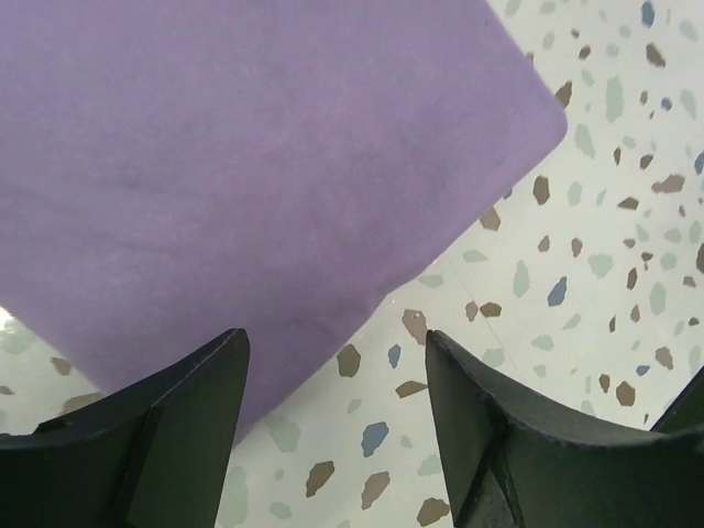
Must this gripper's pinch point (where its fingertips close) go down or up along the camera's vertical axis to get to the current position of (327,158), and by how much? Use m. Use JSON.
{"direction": "up", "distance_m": 0.073}

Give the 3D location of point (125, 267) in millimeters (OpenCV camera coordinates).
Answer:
(-95, 0, 173)

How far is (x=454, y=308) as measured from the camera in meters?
0.23

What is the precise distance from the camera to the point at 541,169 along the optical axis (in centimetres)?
24.4

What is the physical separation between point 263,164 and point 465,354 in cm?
12.1

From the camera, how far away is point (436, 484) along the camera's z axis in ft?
0.74

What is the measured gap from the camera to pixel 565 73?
0.25m

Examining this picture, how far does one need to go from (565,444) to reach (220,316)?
0.16 meters

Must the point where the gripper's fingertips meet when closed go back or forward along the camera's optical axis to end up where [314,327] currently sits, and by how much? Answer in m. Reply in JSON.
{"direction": "forward", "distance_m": 0.048}

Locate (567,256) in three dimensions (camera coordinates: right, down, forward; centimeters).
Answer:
(12.3, -0.6, 25.2)

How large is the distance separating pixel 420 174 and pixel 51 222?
0.15 meters

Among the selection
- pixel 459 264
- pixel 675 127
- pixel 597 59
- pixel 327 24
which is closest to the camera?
pixel 327 24

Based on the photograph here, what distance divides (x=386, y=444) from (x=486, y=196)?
13.4cm

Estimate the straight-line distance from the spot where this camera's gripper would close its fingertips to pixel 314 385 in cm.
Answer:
6.4

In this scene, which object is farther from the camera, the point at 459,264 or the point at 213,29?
the point at 459,264

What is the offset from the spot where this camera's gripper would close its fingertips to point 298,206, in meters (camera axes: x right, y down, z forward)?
(-0.018, -0.051, 0.040)

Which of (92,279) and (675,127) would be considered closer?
(92,279)

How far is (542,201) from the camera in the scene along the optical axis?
0.24 m

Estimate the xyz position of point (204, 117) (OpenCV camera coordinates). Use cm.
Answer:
(-6.6, -6.4, 18.1)

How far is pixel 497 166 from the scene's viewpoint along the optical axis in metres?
0.21

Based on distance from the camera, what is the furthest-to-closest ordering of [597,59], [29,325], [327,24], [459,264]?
[597,59] → [459,264] → [327,24] → [29,325]

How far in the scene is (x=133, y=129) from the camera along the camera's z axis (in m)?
0.17

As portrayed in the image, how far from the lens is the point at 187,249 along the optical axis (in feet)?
0.59

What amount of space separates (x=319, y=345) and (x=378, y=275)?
0.139 ft

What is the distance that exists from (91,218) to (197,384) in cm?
10.8

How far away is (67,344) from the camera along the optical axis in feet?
0.55
